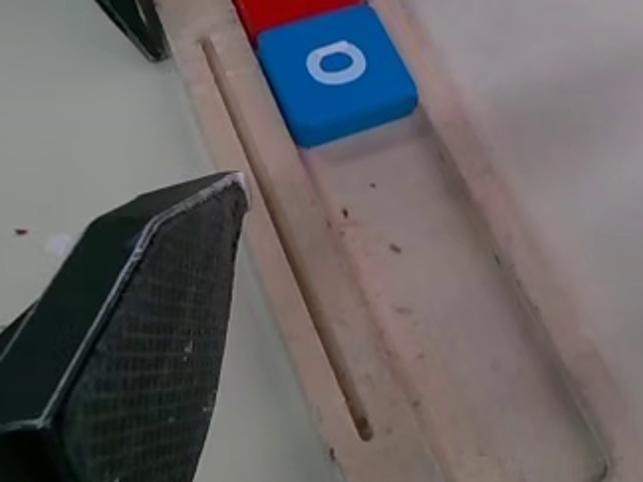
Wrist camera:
**At which pixel can you see the wooden tray, and how far away, in centimetres?**
(487, 439), 15.8 cm

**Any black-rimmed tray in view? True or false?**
false

**Straight-line distance, the surface at (318, 467) to the surface at (314, 272)?**
4.0 cm or so.

